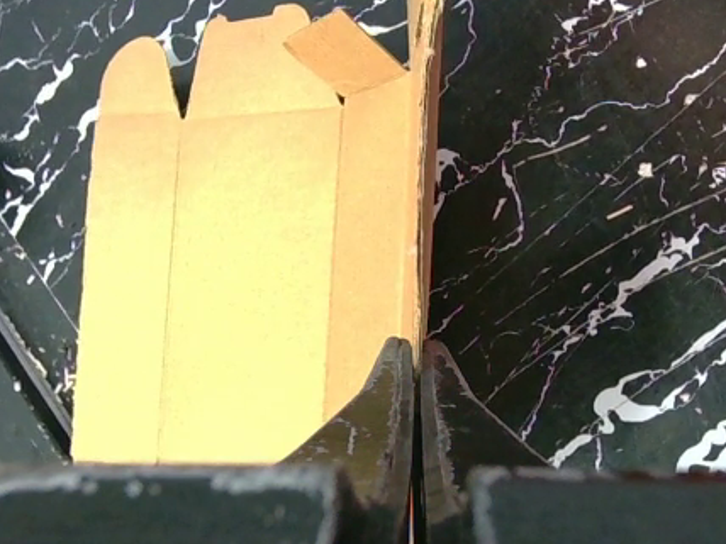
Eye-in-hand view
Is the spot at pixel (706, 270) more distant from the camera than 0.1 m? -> Yes.
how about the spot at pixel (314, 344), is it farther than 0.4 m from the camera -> No.
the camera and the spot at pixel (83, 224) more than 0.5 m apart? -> No.
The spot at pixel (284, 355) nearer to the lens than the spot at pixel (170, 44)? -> Yes.
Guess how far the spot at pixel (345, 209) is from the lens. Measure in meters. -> Approximately 0.292 m.
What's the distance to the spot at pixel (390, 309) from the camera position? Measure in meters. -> Approximately 0.277 m.
